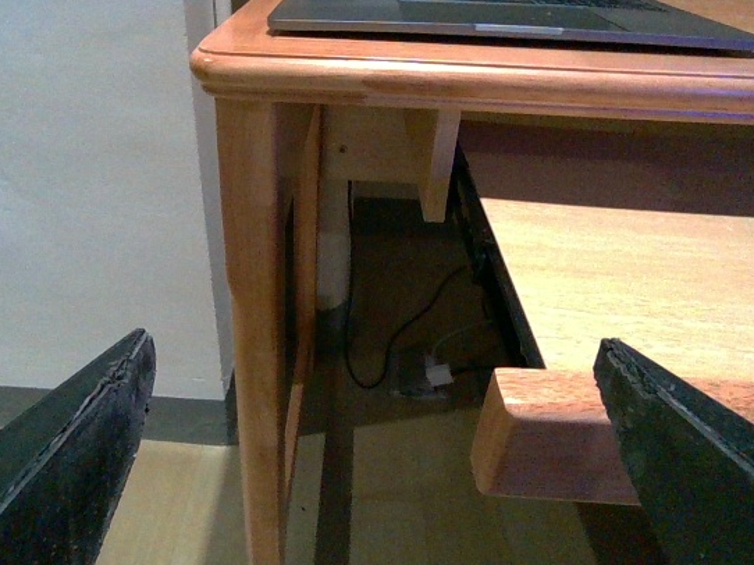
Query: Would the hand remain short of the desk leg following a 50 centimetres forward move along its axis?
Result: No.
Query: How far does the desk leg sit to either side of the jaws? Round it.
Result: To line the gripper up with the desk leg, it needs to move 5 centimetres to the left.
